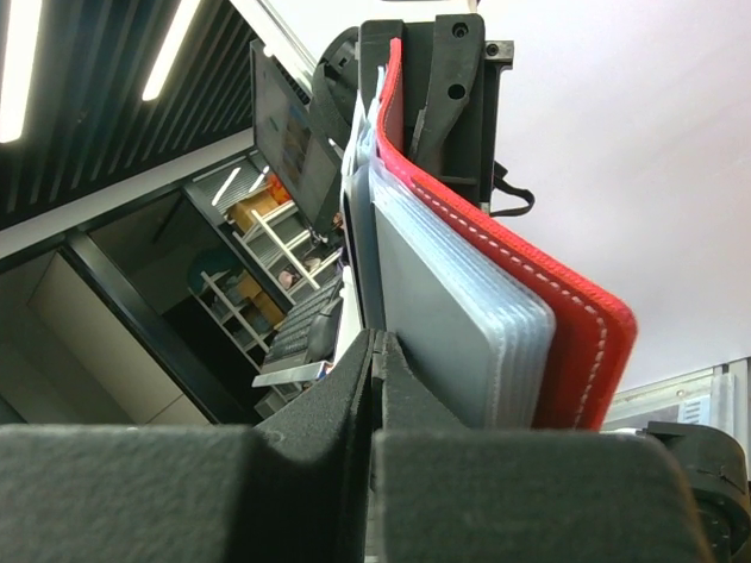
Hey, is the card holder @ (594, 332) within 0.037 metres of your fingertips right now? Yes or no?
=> No.
